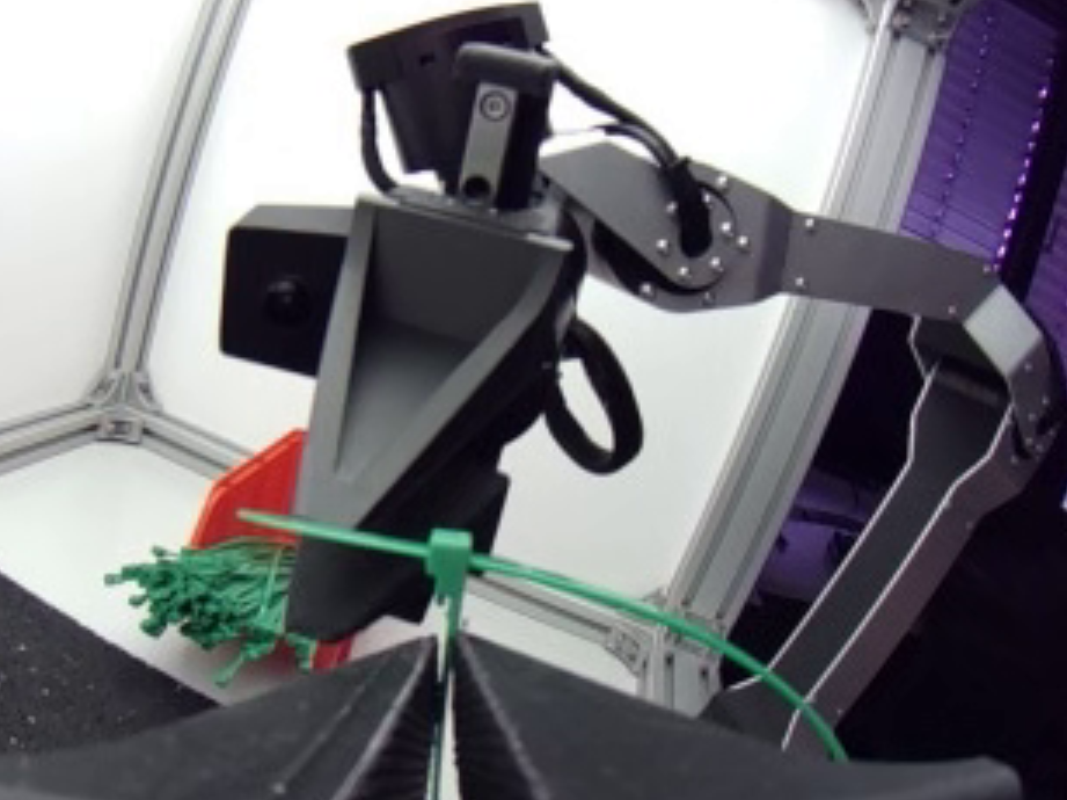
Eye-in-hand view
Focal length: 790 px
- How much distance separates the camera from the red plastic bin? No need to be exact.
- 71 cm
